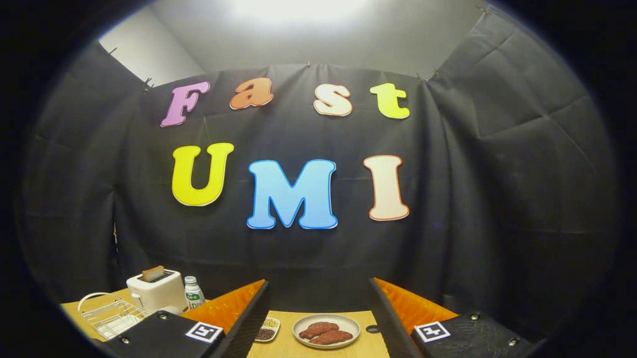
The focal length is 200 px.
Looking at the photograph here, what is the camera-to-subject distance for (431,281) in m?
0.65

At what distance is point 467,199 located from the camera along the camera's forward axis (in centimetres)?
64.5

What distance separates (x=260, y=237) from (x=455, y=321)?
2.462 feet

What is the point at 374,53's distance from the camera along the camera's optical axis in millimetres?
1047

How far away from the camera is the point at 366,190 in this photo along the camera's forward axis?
2.621 feet

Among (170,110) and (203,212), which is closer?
(203,212)

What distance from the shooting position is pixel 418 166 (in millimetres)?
820

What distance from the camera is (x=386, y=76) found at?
3.208 feet

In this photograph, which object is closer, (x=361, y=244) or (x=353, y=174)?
(x=361, y=244)

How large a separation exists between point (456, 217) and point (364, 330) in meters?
0.60

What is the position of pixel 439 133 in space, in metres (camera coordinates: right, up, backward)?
(0.560, 0.264, -0.817)

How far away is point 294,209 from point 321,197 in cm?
11.4

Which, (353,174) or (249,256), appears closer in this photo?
(249,256)

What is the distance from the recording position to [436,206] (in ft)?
2.43

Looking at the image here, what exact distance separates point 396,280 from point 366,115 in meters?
0.85

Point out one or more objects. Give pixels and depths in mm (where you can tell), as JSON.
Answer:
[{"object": "white toaster", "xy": [156, 289]}, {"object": "grey plate", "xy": [326, 331], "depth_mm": 423}, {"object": "small bottle", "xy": [192, 292], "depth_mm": 406}, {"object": "white wire dish rack", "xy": [112, 317]}]

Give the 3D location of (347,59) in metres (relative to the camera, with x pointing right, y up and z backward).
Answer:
(0.170, 0.865, -1.059)

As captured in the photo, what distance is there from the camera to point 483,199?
23.08 inches
